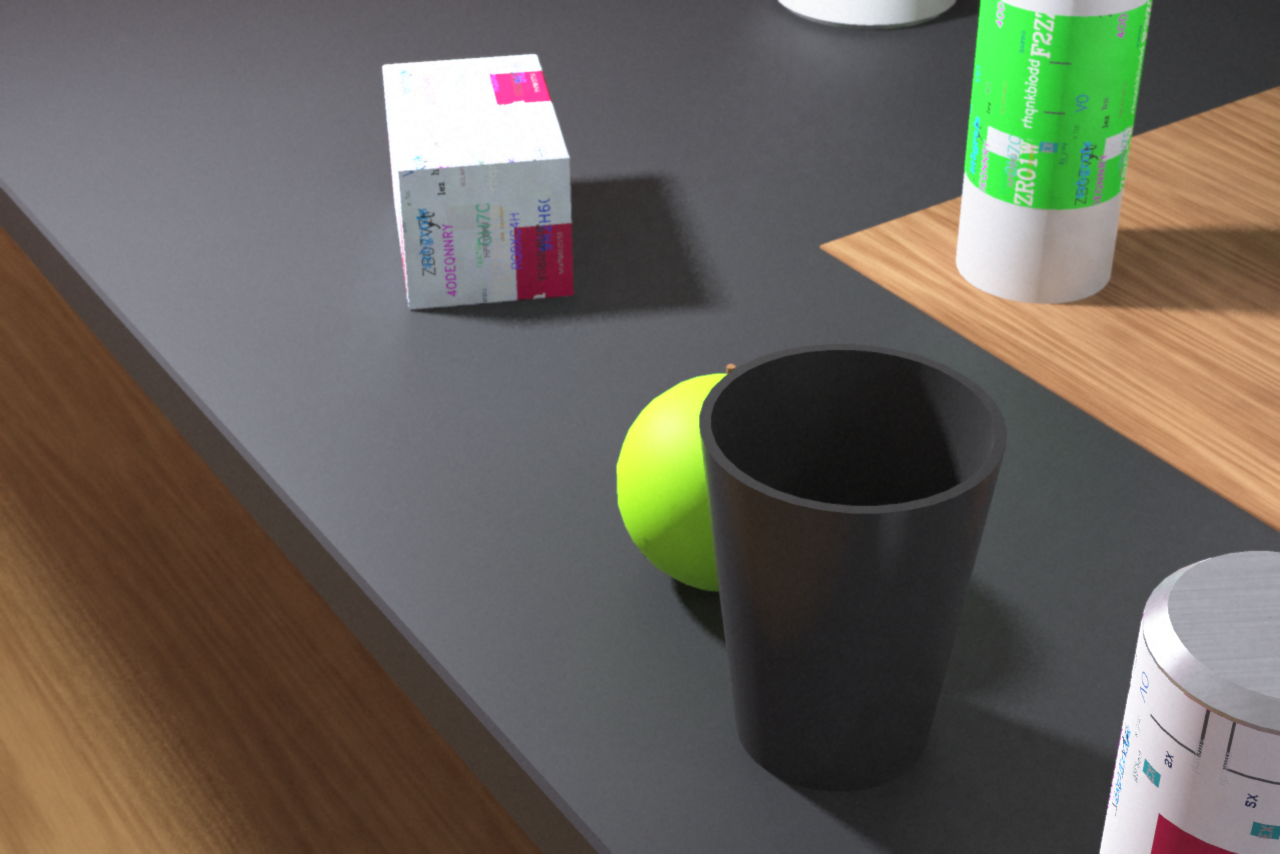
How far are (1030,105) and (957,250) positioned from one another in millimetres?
82

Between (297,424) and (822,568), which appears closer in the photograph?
(822,568)

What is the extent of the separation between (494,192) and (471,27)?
0.286 m

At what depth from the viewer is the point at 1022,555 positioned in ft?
1.956

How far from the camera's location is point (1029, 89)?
2.234 feet

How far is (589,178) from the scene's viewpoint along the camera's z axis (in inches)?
32.26

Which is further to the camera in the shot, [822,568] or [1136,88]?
[1136,88]

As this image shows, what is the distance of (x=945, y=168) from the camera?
826 millimetres

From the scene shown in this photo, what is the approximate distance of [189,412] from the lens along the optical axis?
0.686 metres

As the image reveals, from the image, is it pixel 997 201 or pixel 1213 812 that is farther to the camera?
pixel 997 201

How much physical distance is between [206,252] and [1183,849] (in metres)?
0.511

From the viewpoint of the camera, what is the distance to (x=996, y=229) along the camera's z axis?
0.717m

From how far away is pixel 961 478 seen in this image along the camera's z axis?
49.8cm

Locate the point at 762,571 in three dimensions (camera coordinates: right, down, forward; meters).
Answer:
(0.030, 0.036, 0.469)

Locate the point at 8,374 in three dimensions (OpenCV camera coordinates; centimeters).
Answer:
(-61.6, -5.1, 185.7)

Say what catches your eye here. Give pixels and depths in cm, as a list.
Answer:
- box [479,182]: 70.1 cm

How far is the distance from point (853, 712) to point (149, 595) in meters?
1.174

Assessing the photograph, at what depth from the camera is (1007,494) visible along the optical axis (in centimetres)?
62.3
